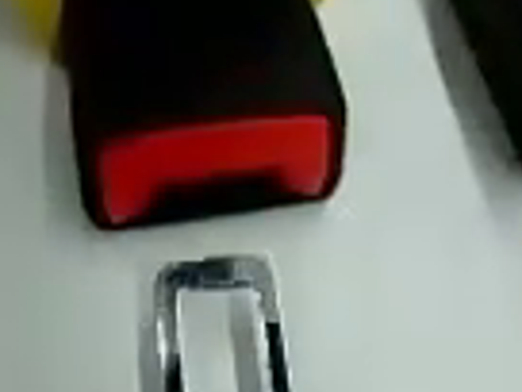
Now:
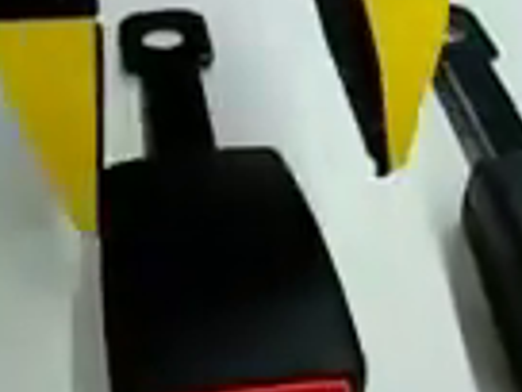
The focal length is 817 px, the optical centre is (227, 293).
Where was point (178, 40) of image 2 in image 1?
out of view
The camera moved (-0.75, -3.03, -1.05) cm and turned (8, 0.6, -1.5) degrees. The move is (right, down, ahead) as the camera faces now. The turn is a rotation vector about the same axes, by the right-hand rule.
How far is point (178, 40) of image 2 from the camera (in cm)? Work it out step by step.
Same point in image 1: out of view, so can't triangulate
Depth by eye ~ 25.0 cm
